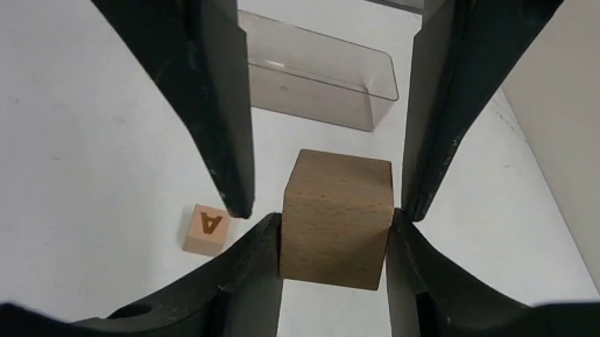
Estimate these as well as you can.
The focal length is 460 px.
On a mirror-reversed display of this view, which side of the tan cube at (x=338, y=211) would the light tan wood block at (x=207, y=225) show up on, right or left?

Right.

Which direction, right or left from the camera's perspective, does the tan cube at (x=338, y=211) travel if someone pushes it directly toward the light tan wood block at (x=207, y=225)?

Left.

